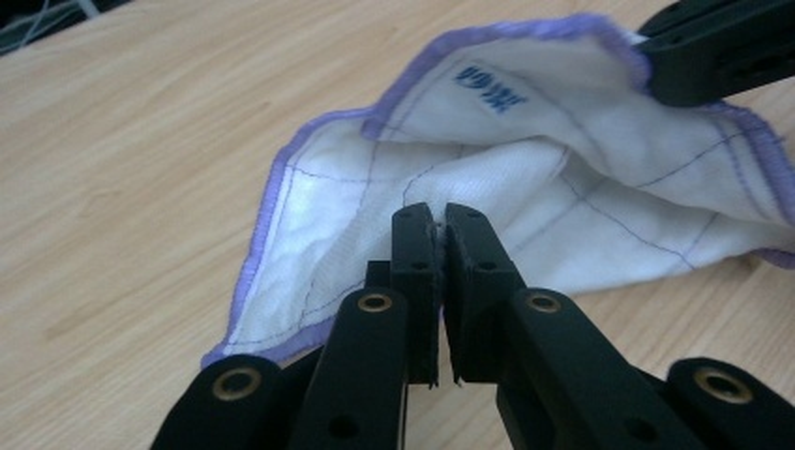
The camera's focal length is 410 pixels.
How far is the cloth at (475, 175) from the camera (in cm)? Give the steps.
Actual size ≈ 19.3 cm
Opposite edges: (260, 214), (764, 123)
Apparent size = √((764 − 260)² + (214 − 123)²) = 512 px
Depth = focal length × actual size ÷ apparent size = 410 × 19.3 ÷ 512 = 15.5 cm
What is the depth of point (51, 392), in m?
0.154
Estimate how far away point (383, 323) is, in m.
0.067
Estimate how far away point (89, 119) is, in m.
0.244
